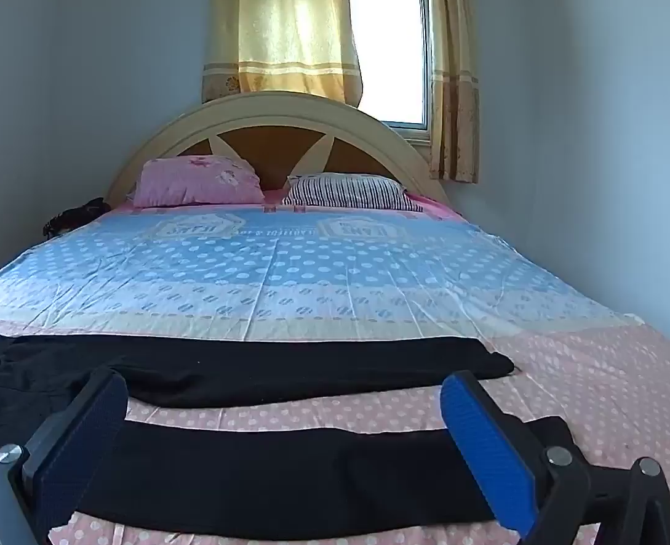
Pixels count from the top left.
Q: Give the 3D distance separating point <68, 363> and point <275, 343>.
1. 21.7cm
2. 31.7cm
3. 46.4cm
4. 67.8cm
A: 2.
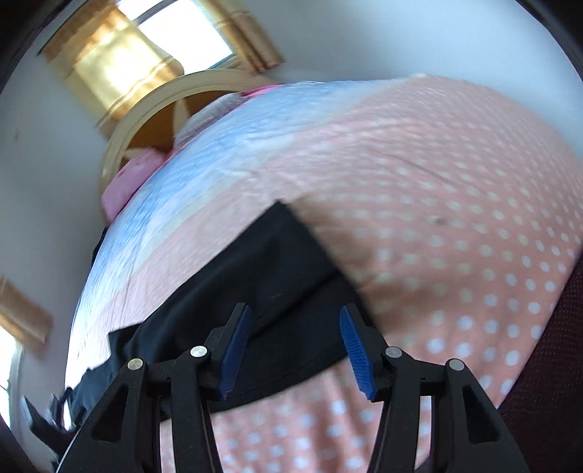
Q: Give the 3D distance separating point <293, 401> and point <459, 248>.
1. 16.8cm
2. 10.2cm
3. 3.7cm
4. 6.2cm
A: 1.
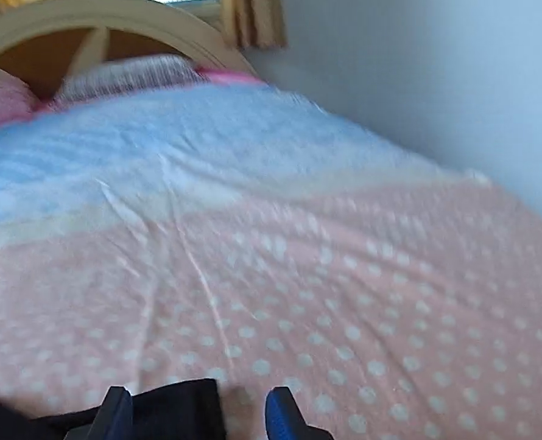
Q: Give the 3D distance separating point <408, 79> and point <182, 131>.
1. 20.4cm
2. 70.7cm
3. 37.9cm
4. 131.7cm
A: 4.
